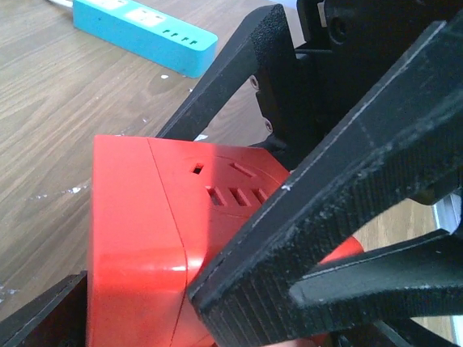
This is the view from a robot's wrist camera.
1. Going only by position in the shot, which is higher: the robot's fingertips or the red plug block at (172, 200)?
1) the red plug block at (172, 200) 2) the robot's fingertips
1
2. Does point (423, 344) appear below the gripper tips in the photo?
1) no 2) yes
2
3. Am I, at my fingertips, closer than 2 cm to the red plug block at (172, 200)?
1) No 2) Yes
1
